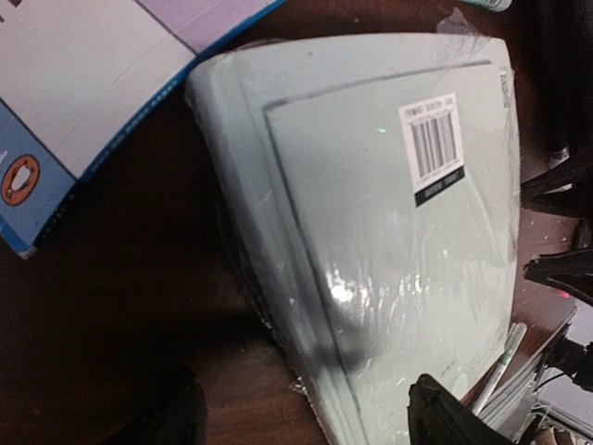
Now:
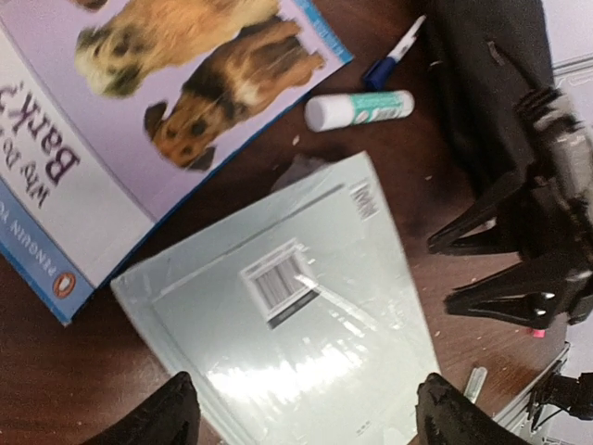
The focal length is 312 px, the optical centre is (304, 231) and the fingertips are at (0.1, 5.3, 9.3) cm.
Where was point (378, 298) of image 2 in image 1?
[501, 208]
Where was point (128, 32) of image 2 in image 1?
out of view
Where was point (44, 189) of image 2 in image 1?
out of view
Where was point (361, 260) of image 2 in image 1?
[497, 153]
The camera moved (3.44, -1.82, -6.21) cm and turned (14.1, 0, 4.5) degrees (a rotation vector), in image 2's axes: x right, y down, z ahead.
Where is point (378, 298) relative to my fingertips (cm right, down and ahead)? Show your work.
Match in image 1: (501, 208)
Lens distortion: too large to triangulate
Estimated depth ≈ 17.8 cm
Right of the camera ≈ 4.4 cm
Down from the camera ≈ 4.0 cm
From the fingertips = (right, down, depth) - fingertips = (4.4, 4.0, 17.8) - (0.1, 5.3, 9.3) = (4.3, -1.3, 8.5) cm
Between the fingers? no
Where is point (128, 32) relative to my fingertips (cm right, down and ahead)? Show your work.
Match in image 1: out of view, so can't triangulate
Estimated depth ≈ 11.6 cm
Right of the camera ≈ -8.7 cm
Down from the camera ≈ -9.8 cm
From the fingertips = (right, down, depth) - fingertips = (-8.7, -9.8, 11.6) - (0.1, 5.3, 9.3) = (-8.8, -15.1, 2.3) cm
Between the fingers? no
